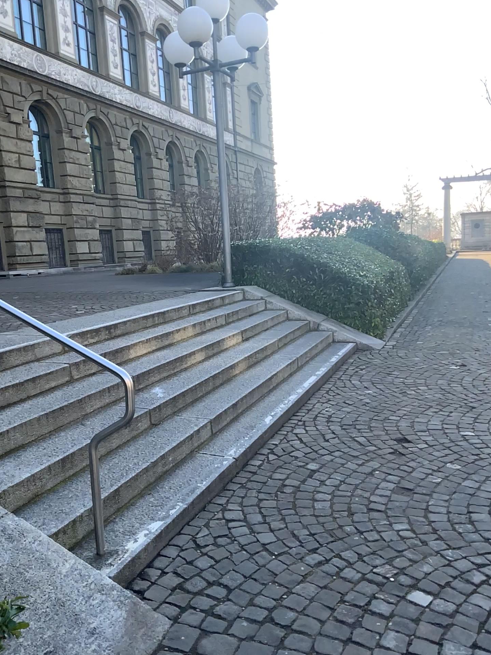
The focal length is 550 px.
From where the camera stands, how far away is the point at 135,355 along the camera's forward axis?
4.76 metres

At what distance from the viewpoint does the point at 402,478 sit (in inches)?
137

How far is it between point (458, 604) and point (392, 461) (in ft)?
5.02

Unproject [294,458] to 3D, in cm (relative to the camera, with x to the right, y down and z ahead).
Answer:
(35, 93, 387)

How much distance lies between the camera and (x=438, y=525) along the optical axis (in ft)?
9.50

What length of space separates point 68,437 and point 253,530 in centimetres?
124

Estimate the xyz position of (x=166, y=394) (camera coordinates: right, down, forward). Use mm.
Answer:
(-620, 524, 4279)

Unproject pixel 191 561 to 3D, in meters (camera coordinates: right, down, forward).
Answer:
(-0.26, 1.13, 2.66)

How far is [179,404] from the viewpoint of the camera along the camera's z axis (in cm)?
431

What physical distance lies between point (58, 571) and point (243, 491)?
1.31m

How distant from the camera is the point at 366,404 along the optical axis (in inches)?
196

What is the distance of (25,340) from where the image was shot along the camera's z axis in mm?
4328

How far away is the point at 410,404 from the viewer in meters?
4.92

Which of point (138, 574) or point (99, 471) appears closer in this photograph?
point (138, 574)

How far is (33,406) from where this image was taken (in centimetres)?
350

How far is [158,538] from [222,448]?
1.12 m

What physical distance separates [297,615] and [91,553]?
993 mm

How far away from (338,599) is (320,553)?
35 cm

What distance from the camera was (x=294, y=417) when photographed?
4679 mm
